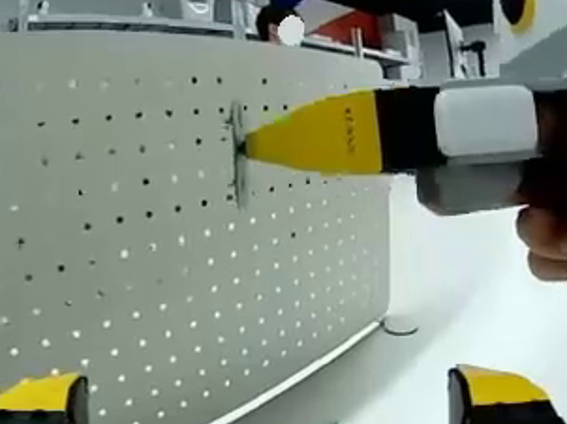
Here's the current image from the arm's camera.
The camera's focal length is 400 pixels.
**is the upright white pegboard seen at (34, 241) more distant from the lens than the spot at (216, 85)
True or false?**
false

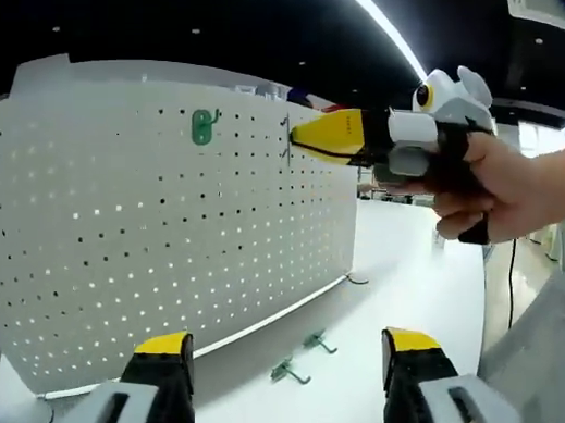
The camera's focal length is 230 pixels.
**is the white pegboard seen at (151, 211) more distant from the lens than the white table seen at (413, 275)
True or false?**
false

